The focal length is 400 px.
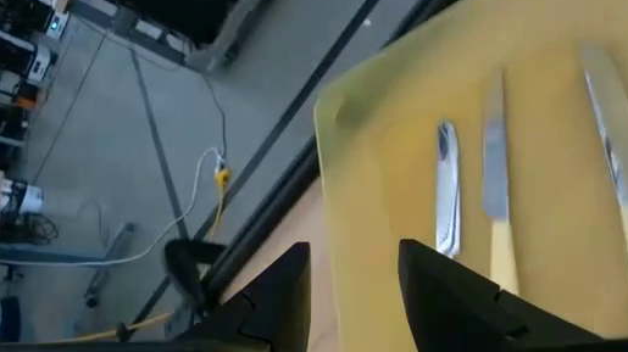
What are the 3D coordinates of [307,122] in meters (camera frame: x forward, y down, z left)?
(1.721, -0.232, 0.026)

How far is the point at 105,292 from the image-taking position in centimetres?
276.5

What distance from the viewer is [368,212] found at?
0.983 feet

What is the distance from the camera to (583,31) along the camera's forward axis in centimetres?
23.9

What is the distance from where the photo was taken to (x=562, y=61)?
24.8cm

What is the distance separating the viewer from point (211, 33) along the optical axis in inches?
89.44

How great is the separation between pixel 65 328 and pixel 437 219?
371.7 centimetres

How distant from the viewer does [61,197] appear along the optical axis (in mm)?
3980

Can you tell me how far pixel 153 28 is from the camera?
2.541 metres

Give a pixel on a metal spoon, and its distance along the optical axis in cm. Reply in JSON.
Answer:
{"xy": [445, 194], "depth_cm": 27.7}

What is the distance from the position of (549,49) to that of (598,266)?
0.450ft

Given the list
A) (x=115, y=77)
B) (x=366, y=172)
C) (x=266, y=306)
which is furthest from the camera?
(x=115, y=77)

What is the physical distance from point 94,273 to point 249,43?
2112 millimetres

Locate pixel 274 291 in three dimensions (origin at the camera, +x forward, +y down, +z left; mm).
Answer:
(74, 22, 7)

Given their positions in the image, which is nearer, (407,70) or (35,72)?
(407,70)

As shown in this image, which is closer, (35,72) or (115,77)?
(115,77)

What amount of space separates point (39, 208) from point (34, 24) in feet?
7.316

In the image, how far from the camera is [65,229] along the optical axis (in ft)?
12.163
